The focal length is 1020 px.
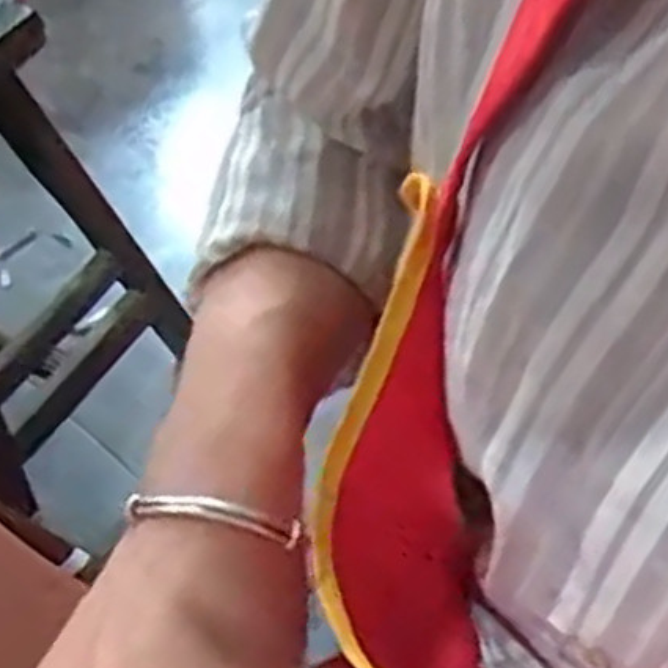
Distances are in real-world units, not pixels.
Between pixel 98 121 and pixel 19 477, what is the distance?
78.8cm

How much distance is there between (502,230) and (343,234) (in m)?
0.135

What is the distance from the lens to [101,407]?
3.242 feet

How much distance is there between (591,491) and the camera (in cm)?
18.8

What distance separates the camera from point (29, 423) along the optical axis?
92.0 centimetres

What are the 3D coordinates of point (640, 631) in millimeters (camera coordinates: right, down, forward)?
(58, 57, 194)

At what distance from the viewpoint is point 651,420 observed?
17.9 centimetres

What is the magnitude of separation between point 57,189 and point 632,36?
75.7 cm

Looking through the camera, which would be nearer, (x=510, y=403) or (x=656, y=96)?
(x=656, y=96)

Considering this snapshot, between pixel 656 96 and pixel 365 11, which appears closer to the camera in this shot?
pixel 656 96

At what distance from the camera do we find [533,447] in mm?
193

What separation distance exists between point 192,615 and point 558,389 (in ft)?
0.376

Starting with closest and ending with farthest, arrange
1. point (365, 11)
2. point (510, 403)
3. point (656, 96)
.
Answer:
point (656, 96)
point (510, 403)
point (365, 11)

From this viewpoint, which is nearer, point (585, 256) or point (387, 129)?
point (585, 256)

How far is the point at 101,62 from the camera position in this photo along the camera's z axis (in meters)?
1.725

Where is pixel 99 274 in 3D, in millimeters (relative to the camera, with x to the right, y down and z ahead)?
(-222, -56, 965)

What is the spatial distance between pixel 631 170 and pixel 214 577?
14.3cm

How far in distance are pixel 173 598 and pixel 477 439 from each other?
9.2cm

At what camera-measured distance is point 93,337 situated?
0.974 metres

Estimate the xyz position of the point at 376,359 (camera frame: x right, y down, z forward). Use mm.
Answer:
(10, 6, 235)

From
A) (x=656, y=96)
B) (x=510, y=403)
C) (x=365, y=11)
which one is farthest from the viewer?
(x=365, y=11)

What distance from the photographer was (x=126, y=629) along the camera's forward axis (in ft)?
0.816

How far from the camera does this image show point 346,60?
1.054 ft
